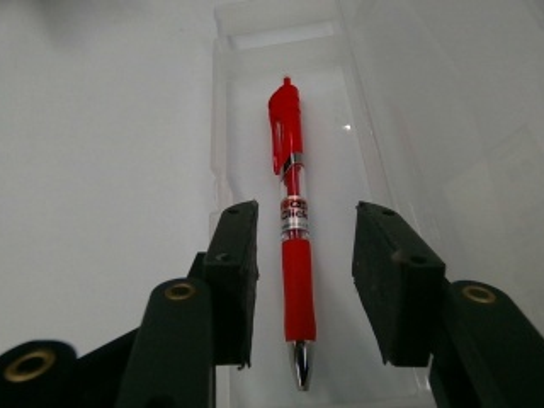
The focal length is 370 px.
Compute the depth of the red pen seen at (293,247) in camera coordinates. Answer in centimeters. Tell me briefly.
Somewhere near 14.8 cm.
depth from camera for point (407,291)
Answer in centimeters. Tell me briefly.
I'd estimate 7.2 cm.
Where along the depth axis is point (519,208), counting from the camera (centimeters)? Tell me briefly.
Roughly 15.7 cm.
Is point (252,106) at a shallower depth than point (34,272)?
No.
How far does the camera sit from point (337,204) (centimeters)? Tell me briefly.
16.8 cm, roughly.
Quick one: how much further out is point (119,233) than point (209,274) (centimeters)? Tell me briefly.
Approximately 10.0 cm.
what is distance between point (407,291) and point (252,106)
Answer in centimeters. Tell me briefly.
15.3 cm or so.
